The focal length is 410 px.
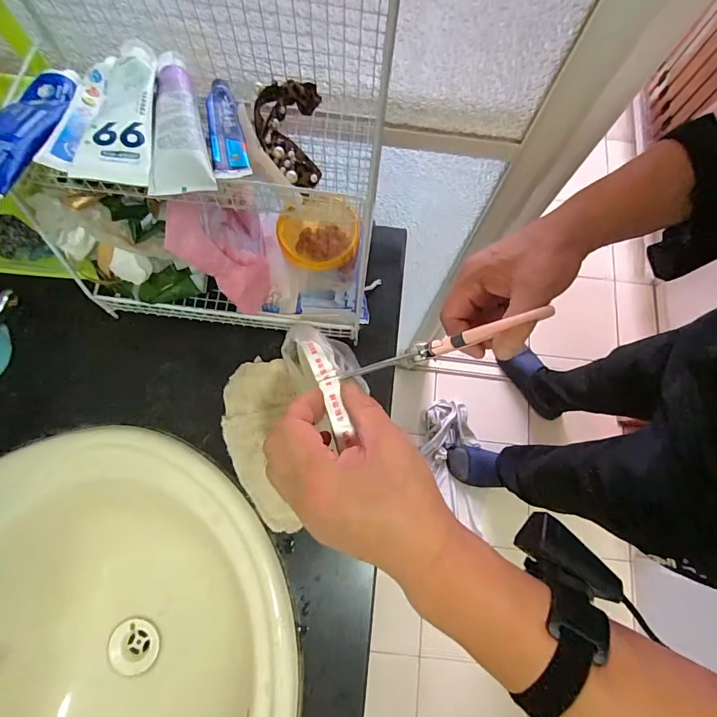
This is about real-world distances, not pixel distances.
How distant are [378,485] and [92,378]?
1.341ft

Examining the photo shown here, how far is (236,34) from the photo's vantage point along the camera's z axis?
0.346 m

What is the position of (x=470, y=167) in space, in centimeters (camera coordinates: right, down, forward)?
(12.8, -21.8, 47.1)

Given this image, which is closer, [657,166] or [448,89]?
[657,166]

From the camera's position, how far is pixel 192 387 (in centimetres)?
51.0

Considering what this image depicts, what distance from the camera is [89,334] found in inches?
19.72

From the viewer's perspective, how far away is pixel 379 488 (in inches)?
10.38

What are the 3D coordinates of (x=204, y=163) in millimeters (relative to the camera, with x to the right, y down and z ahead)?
(-113, -142, 302)

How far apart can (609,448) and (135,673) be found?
29.07 inches

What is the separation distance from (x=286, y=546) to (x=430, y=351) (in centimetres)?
28.1

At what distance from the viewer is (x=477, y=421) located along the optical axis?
1266mm

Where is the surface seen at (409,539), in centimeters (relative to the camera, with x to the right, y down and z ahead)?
(3.1, 11.1, 25.5)

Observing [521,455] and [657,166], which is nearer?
[657,166]

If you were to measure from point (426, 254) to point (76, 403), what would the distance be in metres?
0.533

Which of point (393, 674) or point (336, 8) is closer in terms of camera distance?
point (336, 8)

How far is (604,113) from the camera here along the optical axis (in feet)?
1.307

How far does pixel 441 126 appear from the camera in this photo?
16.57 inches

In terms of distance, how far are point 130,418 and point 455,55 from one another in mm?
503

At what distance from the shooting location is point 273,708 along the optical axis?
409mm

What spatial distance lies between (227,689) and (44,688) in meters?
0.213

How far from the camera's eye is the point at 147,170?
296 mm

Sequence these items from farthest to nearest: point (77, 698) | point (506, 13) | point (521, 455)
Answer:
1. point (521, 455)
2. point (77, 698)
3. point (506, 13)

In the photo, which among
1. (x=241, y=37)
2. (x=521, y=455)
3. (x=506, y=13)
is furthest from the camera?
(x=521, y=455)
